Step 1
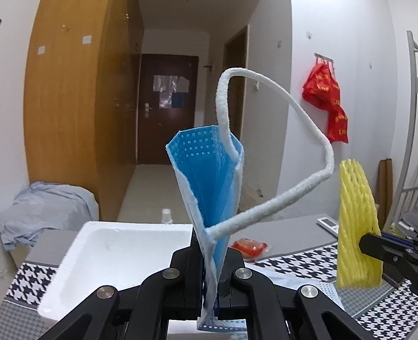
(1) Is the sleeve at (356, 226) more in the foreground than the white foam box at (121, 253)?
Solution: yes
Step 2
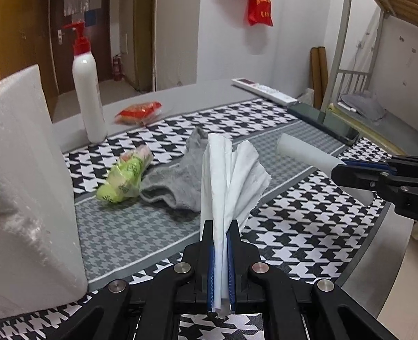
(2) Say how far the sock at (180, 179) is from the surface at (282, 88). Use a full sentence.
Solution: Going straight from the sock at (180, 179) to the surface at (282, 88) covers 1.97 metres.
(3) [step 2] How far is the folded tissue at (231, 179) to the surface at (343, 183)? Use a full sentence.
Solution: In the real scene, the folded tissue at (231, 179) and the surface at (343, 183) are separated by 0.10 metres, point to point.
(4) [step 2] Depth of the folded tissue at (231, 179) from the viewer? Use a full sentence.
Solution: The estimated depth of the folded tissue at (231, 179) from the camera is 0.13 metres.
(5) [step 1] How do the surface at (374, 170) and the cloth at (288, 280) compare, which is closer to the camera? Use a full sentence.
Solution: From the camera's viewpoint, the closer of the surface at (374, 170) and the cloth at (288, 280) is the cloth at (288, 280).
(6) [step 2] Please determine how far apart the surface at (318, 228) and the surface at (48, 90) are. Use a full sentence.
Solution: Going straight from the surface at (318, 228) to the surface at (48, 90) covers 3.11 metres.
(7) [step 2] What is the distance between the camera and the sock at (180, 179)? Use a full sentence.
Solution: The range from the camera to the sock at (180, 179) is 0.24 metres.
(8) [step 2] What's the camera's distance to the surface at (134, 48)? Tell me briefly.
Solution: The camera depth at the surface at (134, 48) is 2.27 metres.
